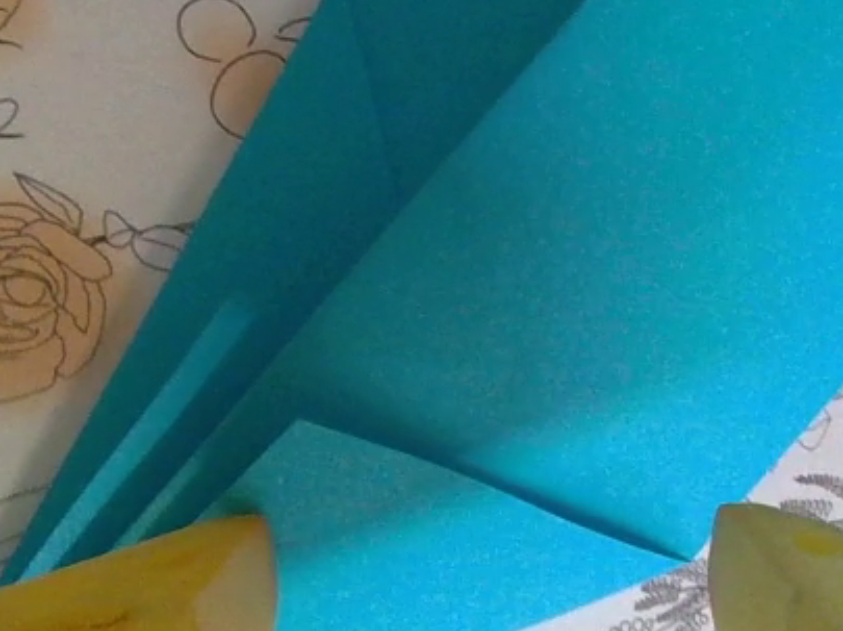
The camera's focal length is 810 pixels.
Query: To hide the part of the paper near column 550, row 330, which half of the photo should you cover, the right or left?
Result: Right.
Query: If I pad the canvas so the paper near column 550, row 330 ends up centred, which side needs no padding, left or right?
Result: Left.
